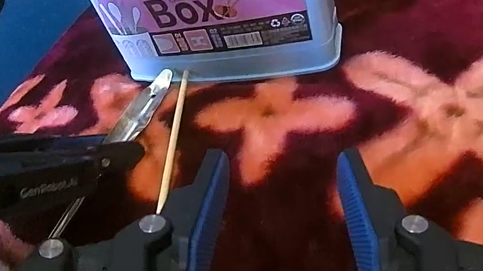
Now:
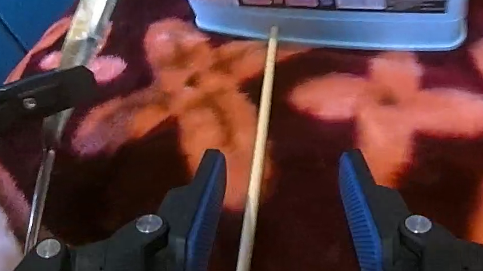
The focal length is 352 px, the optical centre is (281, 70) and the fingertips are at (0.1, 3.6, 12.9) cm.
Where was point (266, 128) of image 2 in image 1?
[175, 144]
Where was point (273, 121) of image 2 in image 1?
[181, 138]
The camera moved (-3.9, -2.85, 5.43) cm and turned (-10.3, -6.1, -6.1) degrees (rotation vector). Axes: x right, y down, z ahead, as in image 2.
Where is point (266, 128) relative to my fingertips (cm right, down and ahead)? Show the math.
Match in image 1: (175, 144)
Lens distortion: small
With the camera's turn undone = (175, 144) rotated by (10.3, 6.1, 6.1) degrees = (213, 70)
Disparity in y = 70 − 128 = -58 px
Pixels from centre = 70 − 70 = 0 px
Depth = (focal length × move down − pixels from centre × move ahead) / disparity = (352 × (-2.85) − 0 × 5.43) / (-58) = (-1003.2 − 0) / (-58) = -1003.2 / (-58) = 17.3 cm
Right of the camera = (x − centre x) × depth / focal length = (266 − 281) × 17.3 / 352 = -0.7 cm
Down from the camera = (y − centre y) × depth / focal length = (128 − 70) × 17.3 / 352 = 2.9 cm
Offset = (right, down, depth) − fingertips = (-0.7, 2.9, 17.3) − (0.1, 3.6, 12.9) = (-0.8, -0.7, 4.4) cm
Would closing now pinch that exact spot? no
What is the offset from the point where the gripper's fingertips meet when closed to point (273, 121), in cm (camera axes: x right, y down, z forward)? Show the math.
Match in image 1: (181, 138)
Lens distortion: small
With the camera's turn undone = (181, 138) rotated by (10.3, 6.1, 6.1) degrees = (219, 65)
Disparity in y = 65 − 121 = -56 px
Pixels from centre = 65 − 70 = -5 px
Depth = (focal length × move down − pixels from centre × move ahead) / disparity = (352 × (-2.85) − (-5) × 5.43) / (-56) = (-1003.2 − (-27.15)) / (-56) = -976.05 / (-56) = 17.4 cm
Right of the camera = (x − centre x) × depth / focal length = (273 − 281) × 17.4 / 352 = -0.4 cm
Down from the camera = (y − centre y) × depth / focal length = (121 − 70) × 17.4 / 352 = 2.5 cm
Offset = (right, down, depth) − fingertips = (-0.4, 2.5, 17.4) − (0.1, 3.6, 12.9) = (-0.5, -1.1, 4.5) cm
Would closing now pinch that exact spot? no
